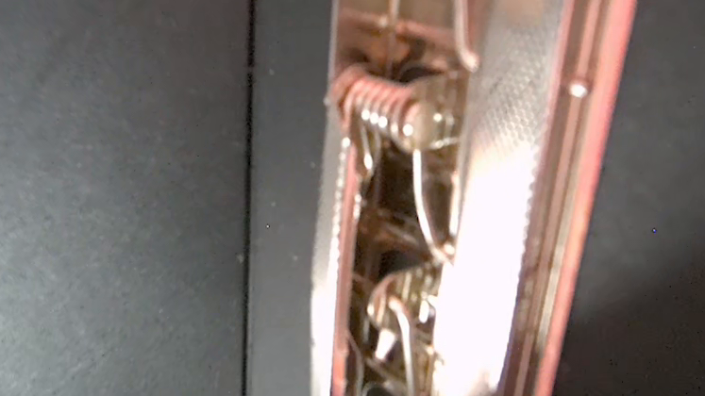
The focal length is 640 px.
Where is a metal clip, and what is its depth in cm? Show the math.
Position in the image: (479, 191)
Endpoints: (326, 138), (595, 195)
Size in the image = sqrt((595 - 326)^2 + (195 - 138)^2) = 275 px
Physical size ≈ 3.6 cm
Distance = focal length * physical size / size in the image = 640 * 3.6 / 275 = 8.4 cm
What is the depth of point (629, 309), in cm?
6.8
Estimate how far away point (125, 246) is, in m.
0.108
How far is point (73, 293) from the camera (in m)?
0.107
